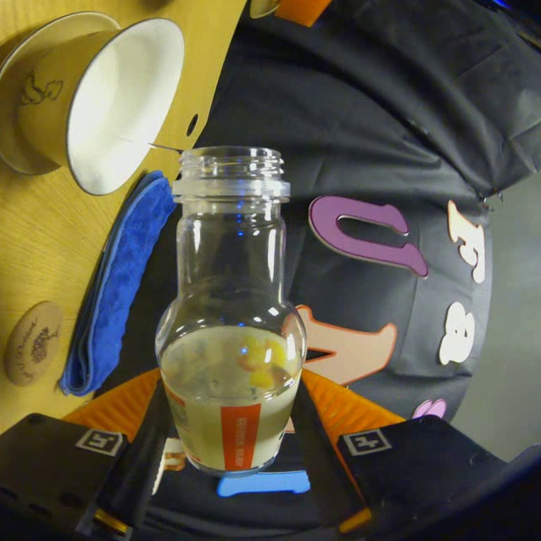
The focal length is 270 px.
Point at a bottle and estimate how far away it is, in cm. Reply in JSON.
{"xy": [230, 330], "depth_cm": 8.7}
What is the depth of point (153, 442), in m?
0.074
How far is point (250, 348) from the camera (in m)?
0.085
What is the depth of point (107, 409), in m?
0.082
